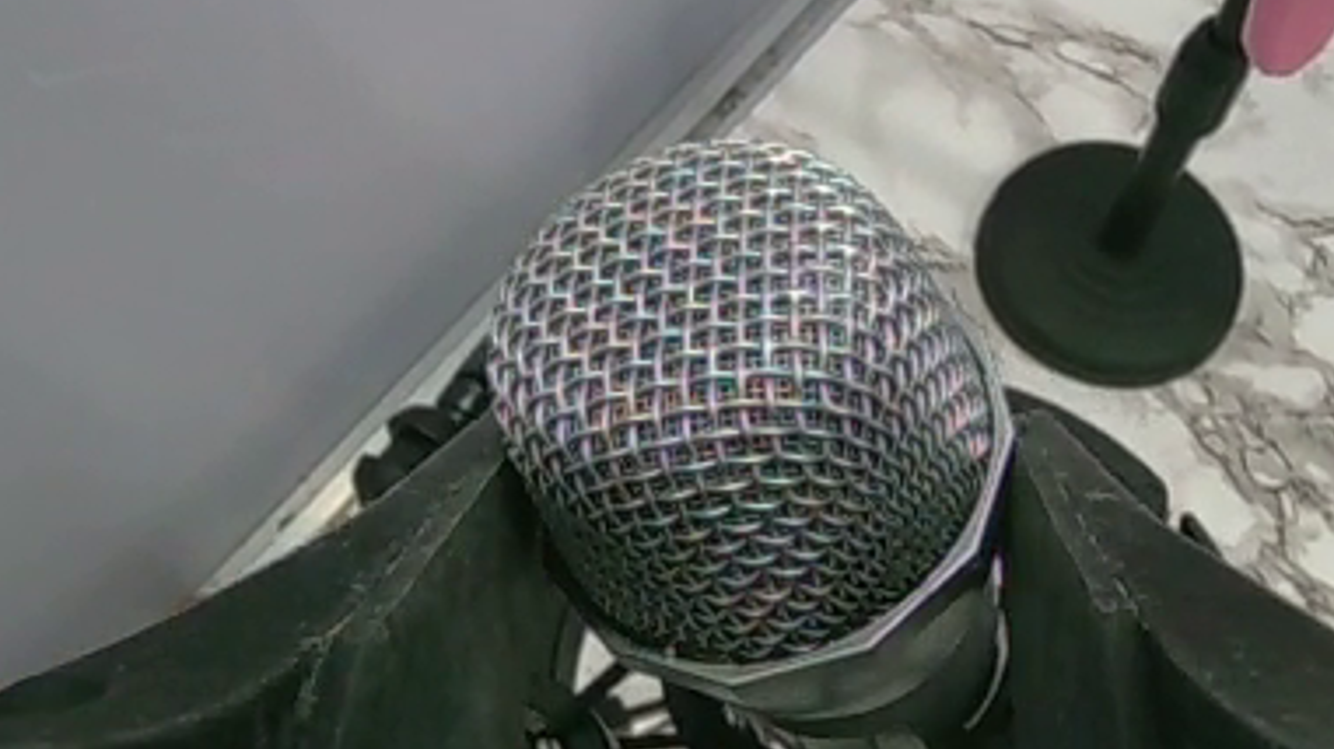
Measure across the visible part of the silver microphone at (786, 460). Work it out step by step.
Actual size: about 4.6 cm
Opposite edges: (571, 597), (976, 340)
Size in pixels = sqrt((976 - 571)^2 + (597 - 340)^2) = 480 px
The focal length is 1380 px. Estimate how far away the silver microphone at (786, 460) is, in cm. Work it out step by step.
Distance from the camera = focal length * actual size / size in pixels = 1380 * 4.6 / 480 = 13.2 cm
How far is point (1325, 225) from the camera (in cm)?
58.7
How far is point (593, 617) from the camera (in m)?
0.13
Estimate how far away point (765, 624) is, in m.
0.12
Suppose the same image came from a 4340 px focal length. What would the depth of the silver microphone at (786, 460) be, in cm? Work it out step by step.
Distance from the camera = focal length * actual size / size in pixels = 4340 * 4.6 / 480 = 41.6 cm
